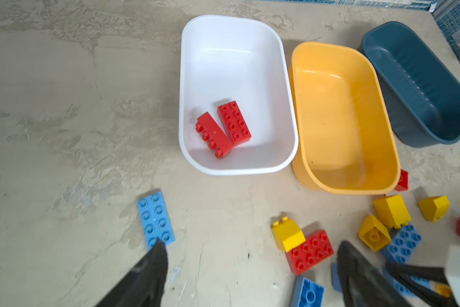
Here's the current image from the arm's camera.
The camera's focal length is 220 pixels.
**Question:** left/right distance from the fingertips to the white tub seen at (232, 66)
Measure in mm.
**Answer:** 30 mm left

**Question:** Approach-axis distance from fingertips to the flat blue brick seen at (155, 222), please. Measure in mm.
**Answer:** 139 mm

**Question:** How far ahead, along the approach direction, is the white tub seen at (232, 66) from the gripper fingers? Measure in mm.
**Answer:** 346 mm

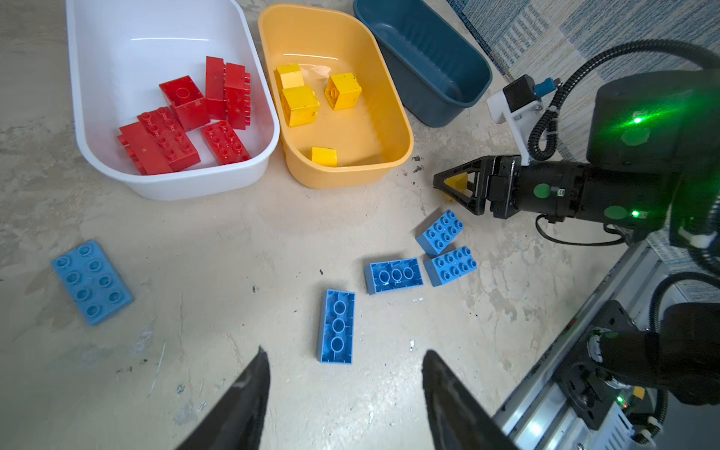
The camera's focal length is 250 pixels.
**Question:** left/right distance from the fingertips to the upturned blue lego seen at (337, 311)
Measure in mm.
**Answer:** 6 mm left

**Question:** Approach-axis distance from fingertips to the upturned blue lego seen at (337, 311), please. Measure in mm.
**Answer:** 135 mm

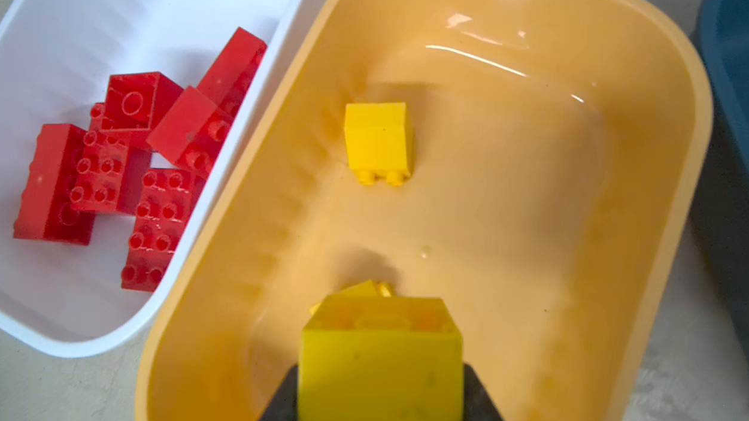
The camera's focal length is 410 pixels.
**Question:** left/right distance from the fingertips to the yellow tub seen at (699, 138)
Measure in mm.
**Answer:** 116 mm right

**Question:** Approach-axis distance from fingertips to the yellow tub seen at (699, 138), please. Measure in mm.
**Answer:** 71 mm

